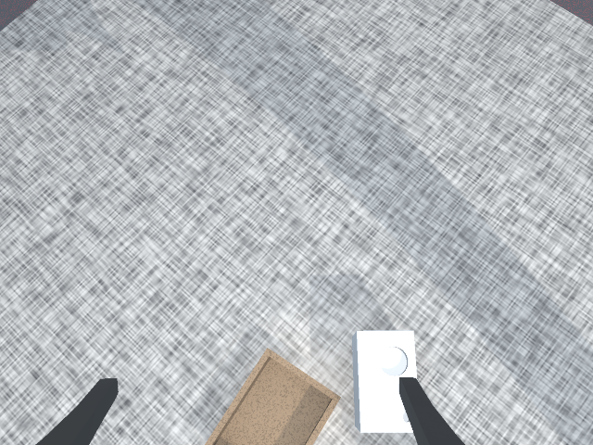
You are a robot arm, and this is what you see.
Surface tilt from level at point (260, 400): 0 deg
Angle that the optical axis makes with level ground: 72 deg
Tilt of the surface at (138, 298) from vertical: 90 deg
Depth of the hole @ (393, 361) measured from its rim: 0.6 cm
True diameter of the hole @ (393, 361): 1.9 cm
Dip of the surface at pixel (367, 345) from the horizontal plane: 0 deg
